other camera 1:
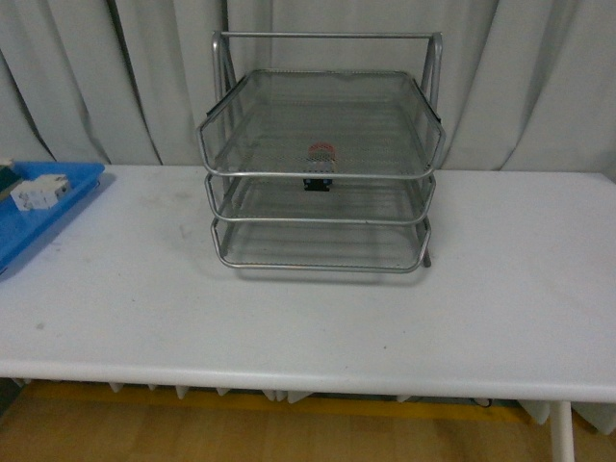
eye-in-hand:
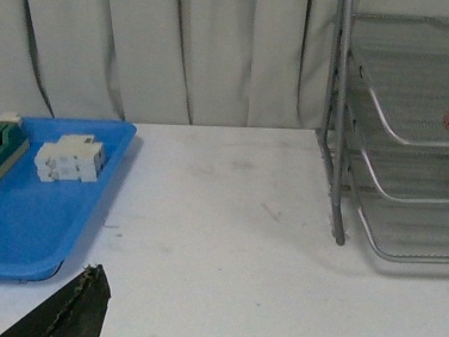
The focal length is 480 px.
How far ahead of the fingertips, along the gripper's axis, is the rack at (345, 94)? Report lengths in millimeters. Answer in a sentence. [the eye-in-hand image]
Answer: Along the gripper's pointing direction, the rack at (345, 94) lies ahead of the fingertips by 418 mm.
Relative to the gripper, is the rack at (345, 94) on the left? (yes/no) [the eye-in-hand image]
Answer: no
